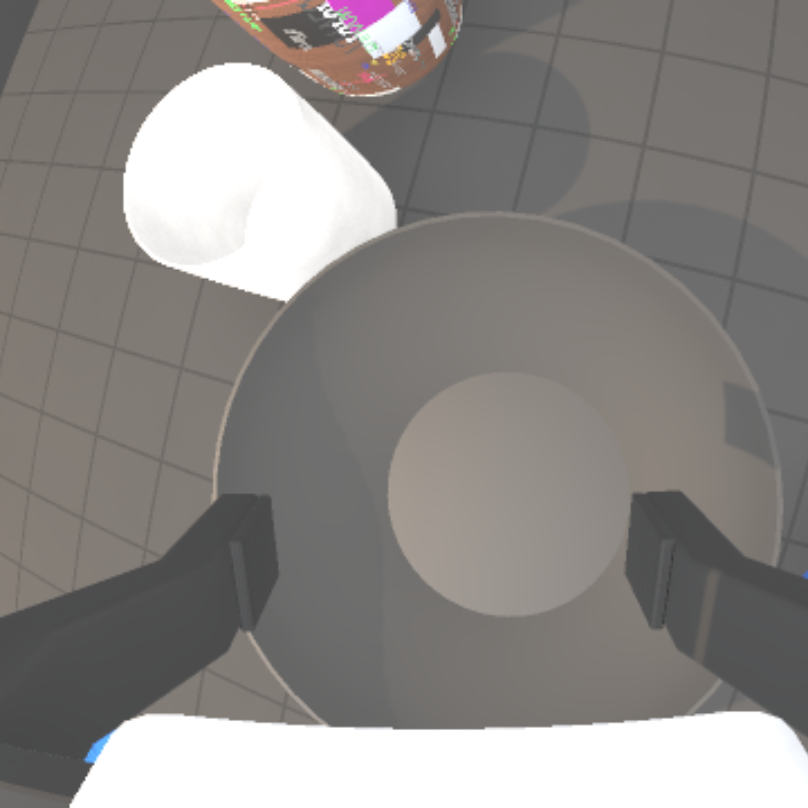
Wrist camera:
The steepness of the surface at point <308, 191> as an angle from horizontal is 90 deg.
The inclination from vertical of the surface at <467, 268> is 37 deg.
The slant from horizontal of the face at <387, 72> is 83 deg.
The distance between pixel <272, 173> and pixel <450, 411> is 0.13m.
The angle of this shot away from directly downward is 19 deg.
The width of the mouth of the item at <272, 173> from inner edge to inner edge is 0.07m.
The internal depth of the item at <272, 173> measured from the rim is 0.08m.
